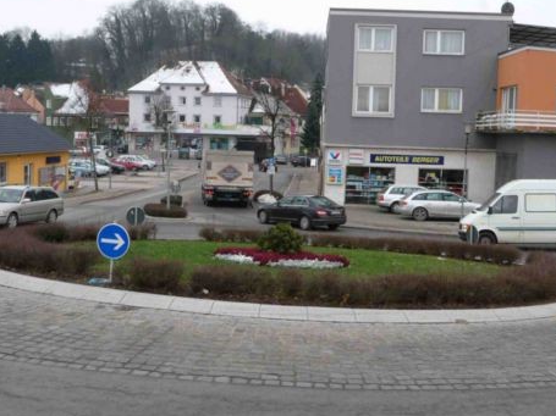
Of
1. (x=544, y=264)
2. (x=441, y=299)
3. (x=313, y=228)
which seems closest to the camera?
(x=441, y=299)

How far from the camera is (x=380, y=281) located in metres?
13.1

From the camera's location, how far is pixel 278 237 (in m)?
16.7

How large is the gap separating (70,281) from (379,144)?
93.2 ft

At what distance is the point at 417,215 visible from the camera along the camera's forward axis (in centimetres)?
3497

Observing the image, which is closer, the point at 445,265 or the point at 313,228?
the point at 445,265

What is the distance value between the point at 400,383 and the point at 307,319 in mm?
3184

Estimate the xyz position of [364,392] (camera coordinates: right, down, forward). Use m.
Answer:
(0.97, 2.06, 8.55)

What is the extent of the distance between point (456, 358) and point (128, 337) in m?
4.42

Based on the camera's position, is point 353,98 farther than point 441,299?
Yes

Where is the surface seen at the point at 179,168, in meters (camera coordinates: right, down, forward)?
(-9.94, -3.96, 76.77)

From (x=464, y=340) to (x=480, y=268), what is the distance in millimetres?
5838

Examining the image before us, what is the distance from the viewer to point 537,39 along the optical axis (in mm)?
46640

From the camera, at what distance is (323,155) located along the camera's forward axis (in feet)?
141

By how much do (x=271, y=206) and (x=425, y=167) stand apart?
1274 cm

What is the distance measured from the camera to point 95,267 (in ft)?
48.7

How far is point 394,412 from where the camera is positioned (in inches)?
309

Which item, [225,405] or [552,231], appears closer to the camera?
[225,405]

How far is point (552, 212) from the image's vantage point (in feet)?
77.9

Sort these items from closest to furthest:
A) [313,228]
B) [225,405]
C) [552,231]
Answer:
[225,405] < [552,231] < [313,228]

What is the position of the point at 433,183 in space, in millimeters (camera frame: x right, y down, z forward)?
(8390, -1321, 40629)

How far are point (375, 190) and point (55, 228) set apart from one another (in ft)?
80.4

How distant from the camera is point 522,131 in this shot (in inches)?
1417
